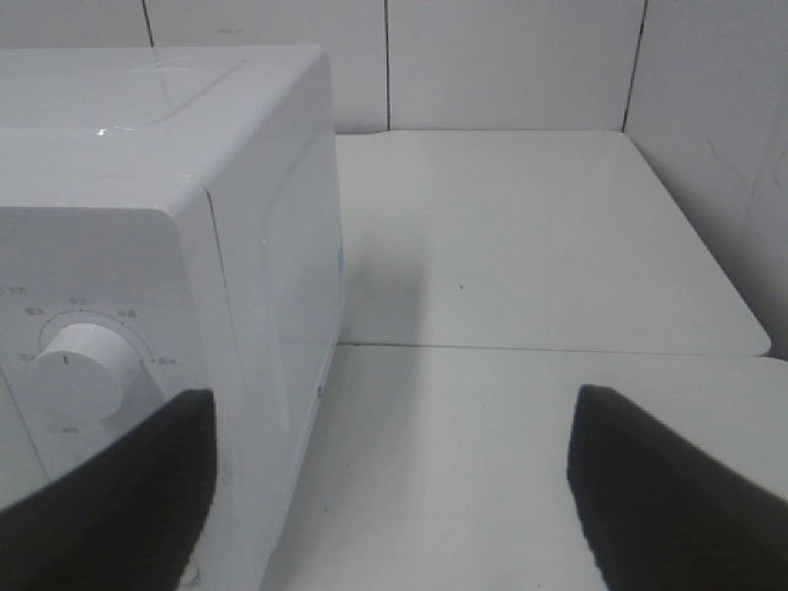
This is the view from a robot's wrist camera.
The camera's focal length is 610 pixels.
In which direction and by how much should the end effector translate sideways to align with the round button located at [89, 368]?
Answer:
Left: 11.6 cm
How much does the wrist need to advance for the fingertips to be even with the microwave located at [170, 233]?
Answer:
11.9 cm
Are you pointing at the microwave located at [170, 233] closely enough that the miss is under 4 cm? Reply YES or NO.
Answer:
NO
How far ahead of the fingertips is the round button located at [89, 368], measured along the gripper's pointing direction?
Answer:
11.3 cm
